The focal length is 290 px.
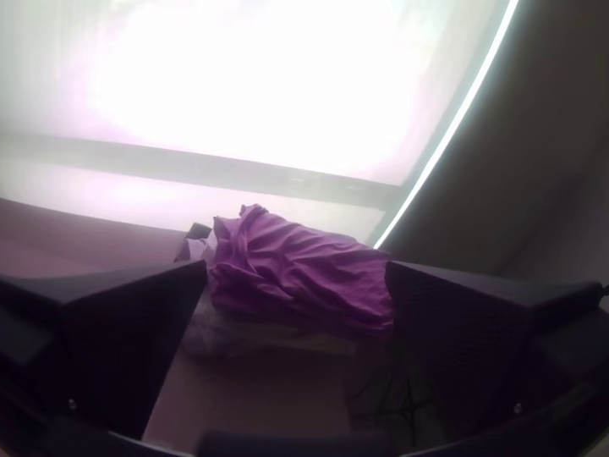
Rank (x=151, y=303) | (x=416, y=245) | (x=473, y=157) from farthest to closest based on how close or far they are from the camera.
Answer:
(x=416, y=245)
(x=473, y=157)
(x=151, y=303)

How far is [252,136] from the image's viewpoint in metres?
0.624

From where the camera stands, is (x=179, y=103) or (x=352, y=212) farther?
(x=352, y=212)

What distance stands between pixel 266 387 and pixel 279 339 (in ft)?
0.330

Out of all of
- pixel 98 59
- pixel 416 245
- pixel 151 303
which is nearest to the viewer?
pixel 151 303

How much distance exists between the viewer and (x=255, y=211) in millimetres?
489

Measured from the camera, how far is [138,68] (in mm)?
456

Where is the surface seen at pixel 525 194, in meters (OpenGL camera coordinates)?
(0.929, 0.112, -0.956)

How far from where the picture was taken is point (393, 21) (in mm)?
457

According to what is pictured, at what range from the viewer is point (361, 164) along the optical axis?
726 millimetres

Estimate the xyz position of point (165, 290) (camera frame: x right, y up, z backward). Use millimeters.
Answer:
(-40, -19, -77)

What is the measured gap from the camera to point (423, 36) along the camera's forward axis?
1.583 feet

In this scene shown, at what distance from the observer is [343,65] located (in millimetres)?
525

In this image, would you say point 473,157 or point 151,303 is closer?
point 151,303

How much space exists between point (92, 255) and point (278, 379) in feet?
1.480

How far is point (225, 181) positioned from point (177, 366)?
453 mm

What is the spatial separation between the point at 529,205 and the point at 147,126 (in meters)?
1.444

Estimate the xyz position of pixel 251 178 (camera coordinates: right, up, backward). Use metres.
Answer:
(-0.132, 0.124, -0.710)

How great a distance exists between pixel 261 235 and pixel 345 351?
26.0cm

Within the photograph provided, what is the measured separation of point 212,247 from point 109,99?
41.3 cm

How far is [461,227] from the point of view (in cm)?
103.8

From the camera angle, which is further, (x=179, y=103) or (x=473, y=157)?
(x=473, y=157)

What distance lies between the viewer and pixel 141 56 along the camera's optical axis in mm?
439
